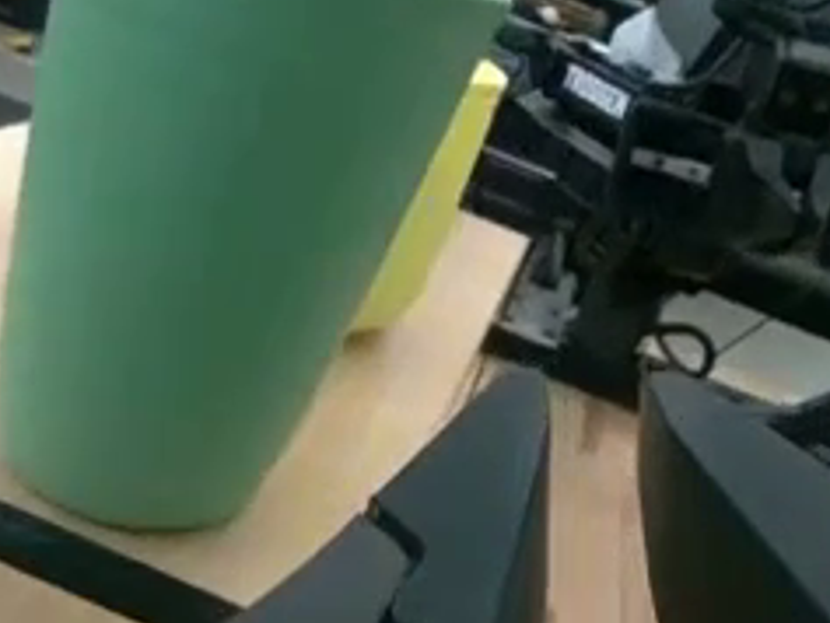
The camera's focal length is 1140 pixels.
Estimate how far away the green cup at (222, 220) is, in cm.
21.2
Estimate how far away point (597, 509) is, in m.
0.630
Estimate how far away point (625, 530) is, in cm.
61.7
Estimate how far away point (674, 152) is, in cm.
65.7
